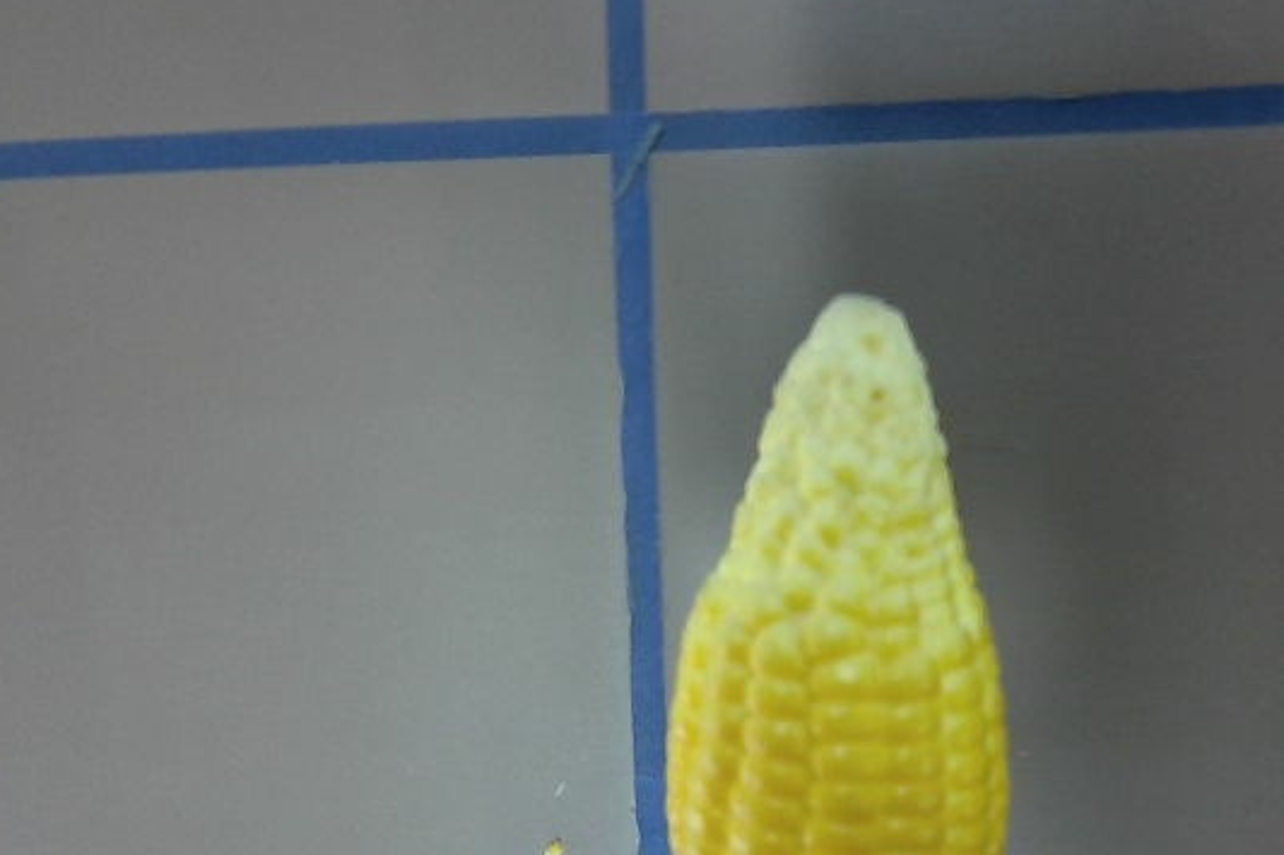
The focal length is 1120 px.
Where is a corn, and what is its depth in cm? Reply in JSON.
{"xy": [837, 735], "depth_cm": 11.3}
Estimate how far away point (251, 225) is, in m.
0.31
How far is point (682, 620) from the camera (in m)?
0.32
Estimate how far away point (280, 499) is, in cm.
32.4
